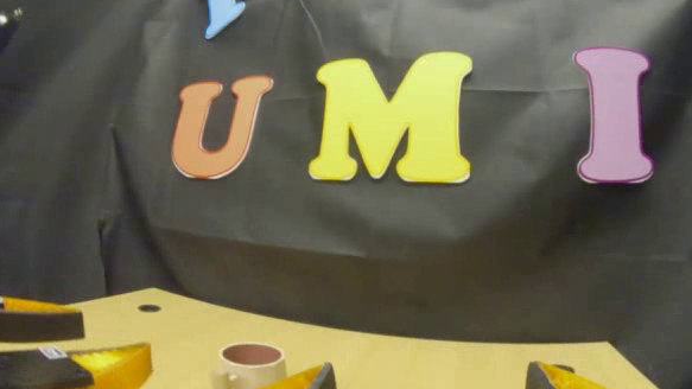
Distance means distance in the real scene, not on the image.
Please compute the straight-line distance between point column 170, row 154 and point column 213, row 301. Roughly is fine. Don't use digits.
forty-eight centimetres
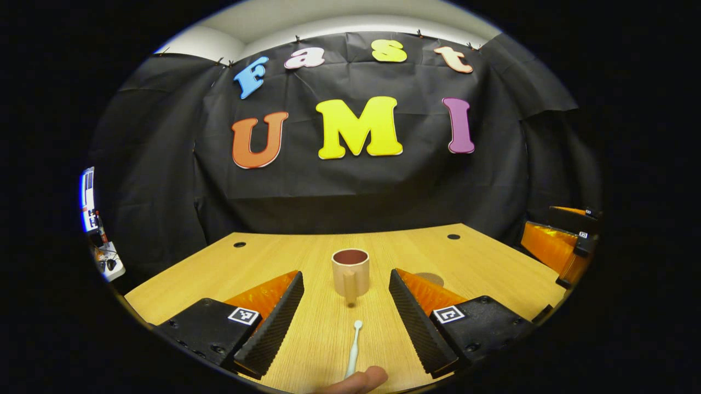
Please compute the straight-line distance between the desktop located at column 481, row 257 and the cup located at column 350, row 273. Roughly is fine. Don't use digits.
thirty-nine centimetres
